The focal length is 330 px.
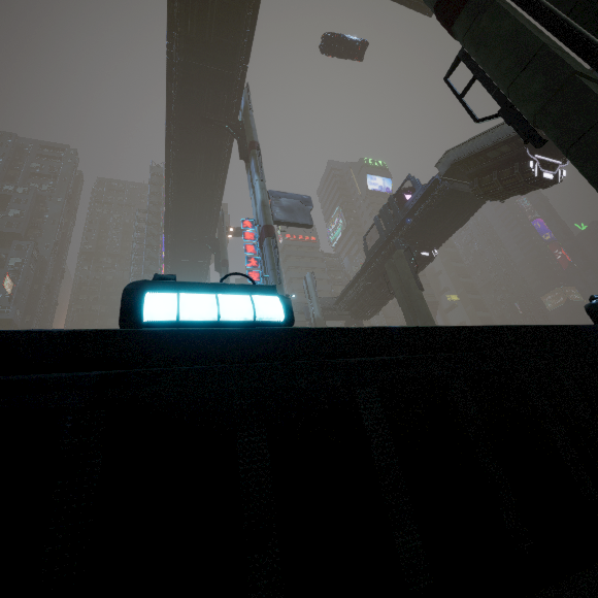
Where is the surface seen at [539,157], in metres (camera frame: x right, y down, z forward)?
(13.84, -8.14, 18.76)

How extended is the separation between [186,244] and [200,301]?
41314 mm

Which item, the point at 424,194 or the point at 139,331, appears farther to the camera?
the point at 424,194

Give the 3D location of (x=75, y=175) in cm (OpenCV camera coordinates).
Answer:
(-5286, -2920, 7818)

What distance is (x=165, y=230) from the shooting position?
39477mm

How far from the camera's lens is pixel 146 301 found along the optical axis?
7.96ft

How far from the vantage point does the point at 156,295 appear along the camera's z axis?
2.51 m

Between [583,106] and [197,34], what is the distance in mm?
26356

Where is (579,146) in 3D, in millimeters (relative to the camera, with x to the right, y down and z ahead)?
(4327, -2340, 5020)

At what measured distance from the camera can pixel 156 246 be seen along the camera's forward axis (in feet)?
215

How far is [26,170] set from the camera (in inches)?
2655

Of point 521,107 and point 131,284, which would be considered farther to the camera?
point 521,107

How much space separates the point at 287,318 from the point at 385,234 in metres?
28.4

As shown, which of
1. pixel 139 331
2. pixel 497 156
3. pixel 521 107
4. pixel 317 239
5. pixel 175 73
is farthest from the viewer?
pixel 317 239

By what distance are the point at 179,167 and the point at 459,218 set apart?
25.7 metres

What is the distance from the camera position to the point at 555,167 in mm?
19550

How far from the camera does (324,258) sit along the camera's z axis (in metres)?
77.1

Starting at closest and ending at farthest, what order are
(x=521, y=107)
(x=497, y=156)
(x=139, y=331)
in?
1. (x=139, y=331)
2. (x=521, y=107)
3. (x=497, y=156)

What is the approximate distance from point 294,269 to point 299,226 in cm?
4630

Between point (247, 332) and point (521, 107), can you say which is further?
point (521, 107)

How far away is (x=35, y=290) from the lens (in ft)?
184

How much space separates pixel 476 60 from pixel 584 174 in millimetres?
3682

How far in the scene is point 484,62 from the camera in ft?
21.5
